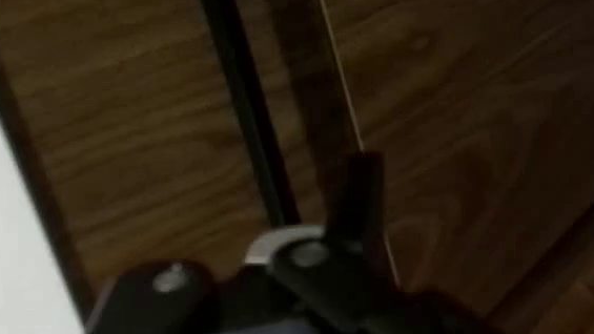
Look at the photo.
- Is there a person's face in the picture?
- No, there's no face in view.
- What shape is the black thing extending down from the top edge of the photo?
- A long, straight bar
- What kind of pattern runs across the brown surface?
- Wood grain
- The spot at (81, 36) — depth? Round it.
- 30 cm
